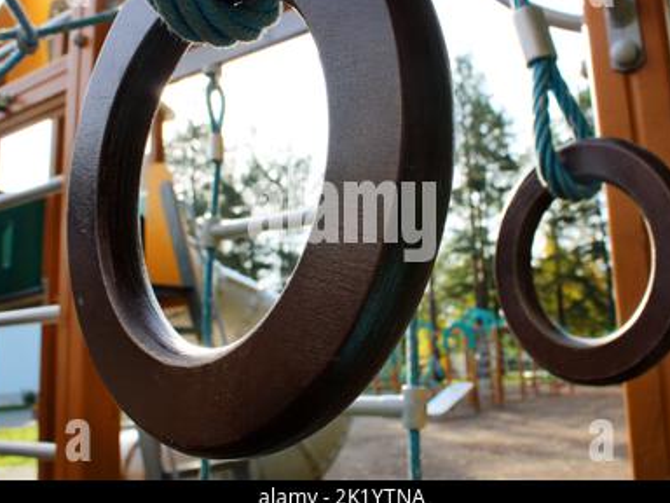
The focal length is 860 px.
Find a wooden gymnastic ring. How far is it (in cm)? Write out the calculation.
Position in the image: (663, 278)
Opposite edges: (574, 381), (641, 149)
Size in the image = sqrt((641 - 574)^2 + (381 - 149)^2) = 241 px
Physical size ≈ 20.5 cm
Depth = focal length * physical size / size in the image = 860 * 20.5 / 241 = 73.2 cm
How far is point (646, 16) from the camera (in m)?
0.877
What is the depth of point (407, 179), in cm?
51.9
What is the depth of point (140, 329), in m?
0.565
